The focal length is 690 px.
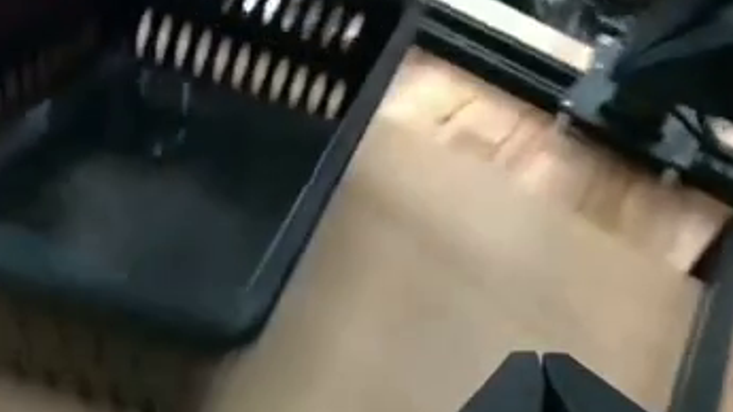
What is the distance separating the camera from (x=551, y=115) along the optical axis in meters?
0.644

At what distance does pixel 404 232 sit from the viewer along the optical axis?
24.0 cm

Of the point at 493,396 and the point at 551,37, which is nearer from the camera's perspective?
the point at 493,396

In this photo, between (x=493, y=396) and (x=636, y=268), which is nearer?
(x=493, y=396)

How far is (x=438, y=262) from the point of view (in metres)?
0.232

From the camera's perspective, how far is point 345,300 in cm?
21.1

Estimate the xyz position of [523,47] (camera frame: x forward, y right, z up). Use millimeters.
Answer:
(707, 163, 163)

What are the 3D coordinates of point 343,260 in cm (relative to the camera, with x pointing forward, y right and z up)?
(22.4, -0.7, -1.8)

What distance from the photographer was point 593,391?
0.268ft

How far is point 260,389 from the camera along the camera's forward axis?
183mm

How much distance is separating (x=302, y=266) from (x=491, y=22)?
59.2cm

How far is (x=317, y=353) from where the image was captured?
195 mm

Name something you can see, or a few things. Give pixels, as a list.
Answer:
- black basket [81, 156]

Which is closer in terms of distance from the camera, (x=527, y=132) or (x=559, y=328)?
(x=559, y=328)

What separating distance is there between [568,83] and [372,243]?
19.98 inches

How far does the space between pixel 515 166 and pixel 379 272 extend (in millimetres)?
364

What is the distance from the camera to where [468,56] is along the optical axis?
0.677 m

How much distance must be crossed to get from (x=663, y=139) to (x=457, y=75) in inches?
7.98
